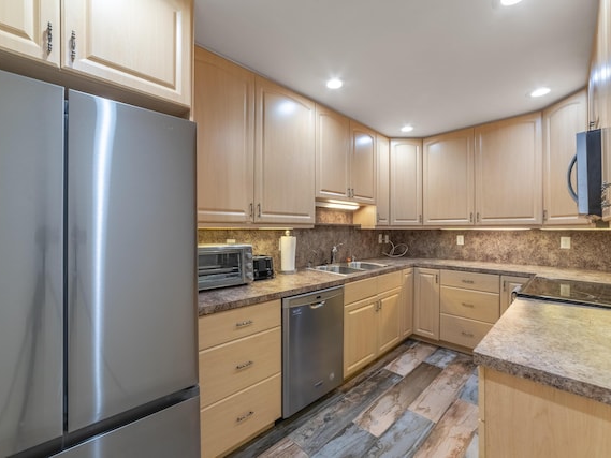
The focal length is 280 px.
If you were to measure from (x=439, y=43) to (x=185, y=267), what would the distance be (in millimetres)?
1802

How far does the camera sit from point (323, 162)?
2.44 m

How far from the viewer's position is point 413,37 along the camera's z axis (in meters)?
1.54

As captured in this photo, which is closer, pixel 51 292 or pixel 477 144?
pixel 51 292

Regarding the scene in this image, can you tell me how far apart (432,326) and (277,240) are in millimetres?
1906

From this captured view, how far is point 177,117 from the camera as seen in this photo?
1286 millimetres

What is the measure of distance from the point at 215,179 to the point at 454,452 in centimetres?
210

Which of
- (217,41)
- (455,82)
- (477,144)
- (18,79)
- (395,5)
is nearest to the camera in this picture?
(18,79)

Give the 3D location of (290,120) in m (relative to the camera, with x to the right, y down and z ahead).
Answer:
(-0.11, -0.83, 2.15)

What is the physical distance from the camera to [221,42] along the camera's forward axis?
164cm

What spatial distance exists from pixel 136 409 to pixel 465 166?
3.26m

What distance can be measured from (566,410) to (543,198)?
7.70 feet

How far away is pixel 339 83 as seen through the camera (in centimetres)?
206

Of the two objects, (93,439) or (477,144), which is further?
(477,144)

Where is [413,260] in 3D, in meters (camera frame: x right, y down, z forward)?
(1.31, 0.38, 3.35)

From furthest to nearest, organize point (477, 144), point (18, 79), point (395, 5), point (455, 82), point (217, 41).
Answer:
1. point (477, 144)
2. point (455, 82)
3. point (217, 41)
4. point (395, 5)
5. point (18, 79)

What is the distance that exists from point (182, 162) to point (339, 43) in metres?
1.15

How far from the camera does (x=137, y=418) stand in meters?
1.08

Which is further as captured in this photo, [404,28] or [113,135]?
[404,28]

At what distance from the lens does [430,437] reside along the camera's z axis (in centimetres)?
169

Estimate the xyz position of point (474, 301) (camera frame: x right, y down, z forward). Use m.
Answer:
(1.62, 0.70, 2.66)

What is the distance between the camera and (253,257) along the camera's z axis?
2.05 m

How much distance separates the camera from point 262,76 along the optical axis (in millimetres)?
1977
